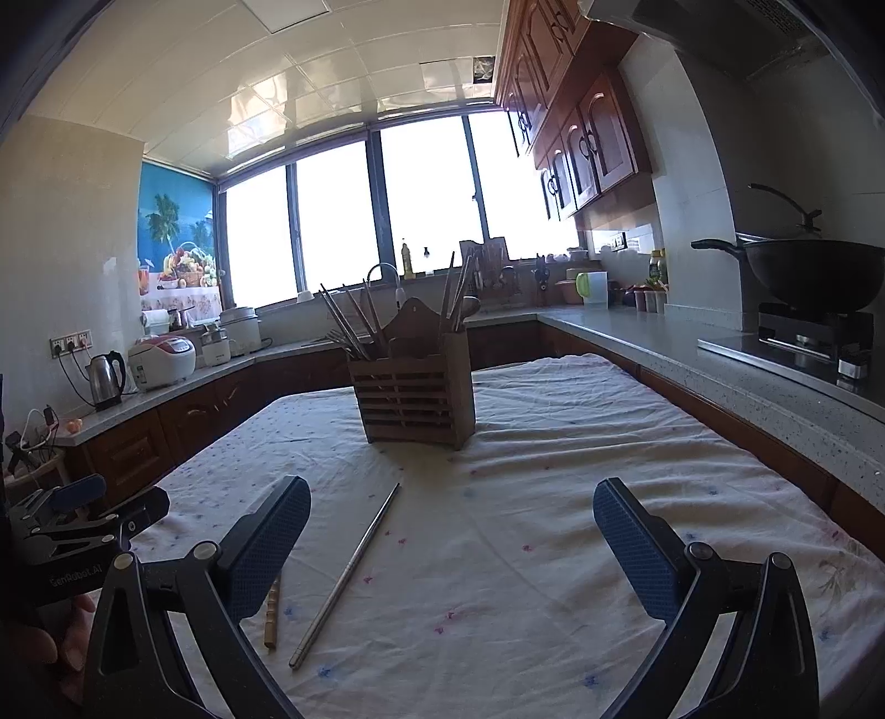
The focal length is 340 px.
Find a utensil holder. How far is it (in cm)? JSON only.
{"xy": [407, 397], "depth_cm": 41.4}
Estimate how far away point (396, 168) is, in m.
1.984
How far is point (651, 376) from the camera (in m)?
0.512
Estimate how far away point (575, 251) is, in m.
1.909
